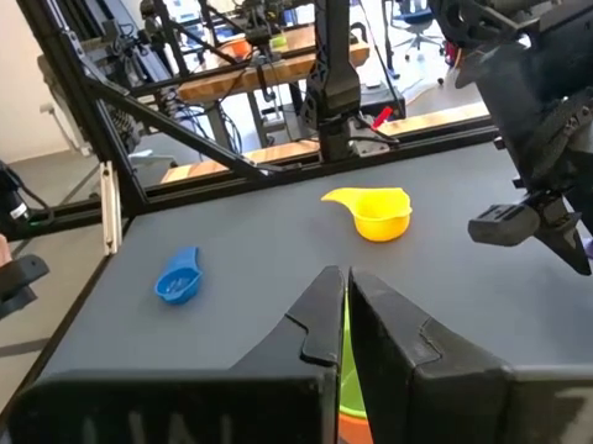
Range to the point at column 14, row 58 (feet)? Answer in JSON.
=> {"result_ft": 11.8}
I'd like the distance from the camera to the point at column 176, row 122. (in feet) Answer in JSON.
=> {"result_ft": 2.2}
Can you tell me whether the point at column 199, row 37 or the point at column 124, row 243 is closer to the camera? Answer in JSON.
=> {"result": "point at column 124, row 243"}
